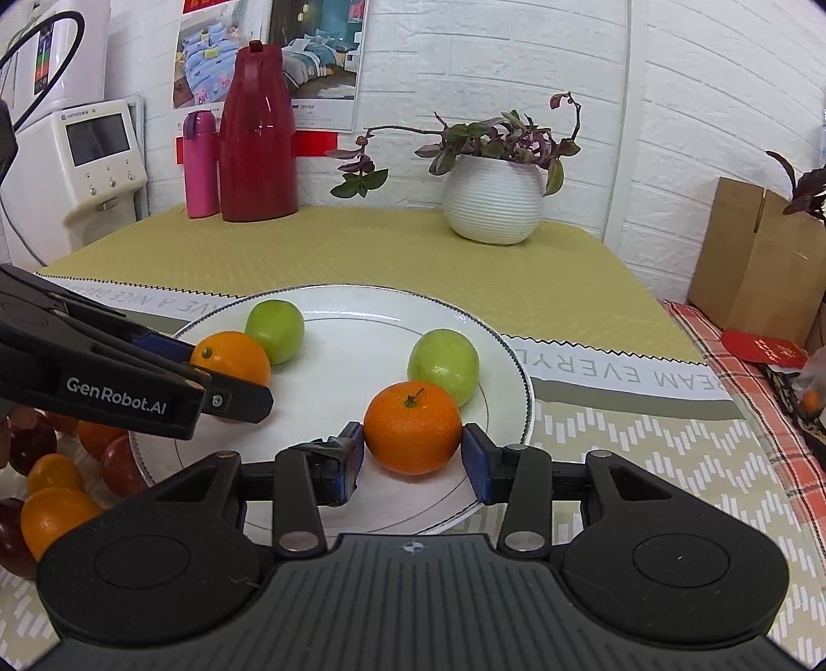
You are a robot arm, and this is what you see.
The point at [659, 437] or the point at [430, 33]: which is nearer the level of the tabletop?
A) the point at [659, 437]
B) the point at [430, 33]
A) the point at [659, 437]
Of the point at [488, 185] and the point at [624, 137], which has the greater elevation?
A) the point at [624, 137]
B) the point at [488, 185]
A) the point at [624, 137]
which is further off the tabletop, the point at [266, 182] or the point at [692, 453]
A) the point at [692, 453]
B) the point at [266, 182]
B) the point at [266, 182]
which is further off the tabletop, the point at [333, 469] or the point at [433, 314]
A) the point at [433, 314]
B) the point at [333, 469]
B) the point at [333, 469]
